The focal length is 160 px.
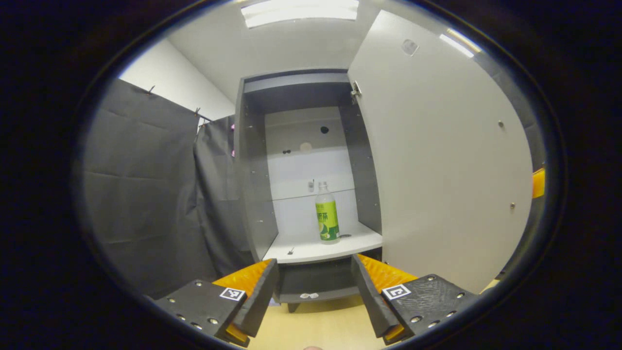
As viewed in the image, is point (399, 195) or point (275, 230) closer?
point (399, 195)

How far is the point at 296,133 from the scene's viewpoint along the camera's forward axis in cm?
72.5

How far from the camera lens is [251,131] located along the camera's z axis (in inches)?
19.65

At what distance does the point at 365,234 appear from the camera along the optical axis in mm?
507

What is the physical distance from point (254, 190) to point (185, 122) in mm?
1222

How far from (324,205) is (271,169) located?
1.149 ft

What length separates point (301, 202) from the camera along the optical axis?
2.302ft

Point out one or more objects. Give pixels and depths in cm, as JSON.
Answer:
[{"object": "open grey cabinet", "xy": [252, 194], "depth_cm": 44.9}]

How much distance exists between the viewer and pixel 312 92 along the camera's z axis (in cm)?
52.5

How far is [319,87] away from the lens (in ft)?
1.57

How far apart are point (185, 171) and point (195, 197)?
24.0 centimetres

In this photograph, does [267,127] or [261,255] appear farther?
[267,127]

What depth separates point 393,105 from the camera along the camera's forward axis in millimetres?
286

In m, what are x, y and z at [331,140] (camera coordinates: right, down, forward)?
(0.103, -0.208, 0.732)

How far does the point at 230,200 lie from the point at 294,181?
2.031 feet

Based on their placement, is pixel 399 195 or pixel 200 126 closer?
pixel 399 195

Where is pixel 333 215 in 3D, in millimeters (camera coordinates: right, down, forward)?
(72, 136, 476)

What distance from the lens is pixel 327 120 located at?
73.9 centimetres
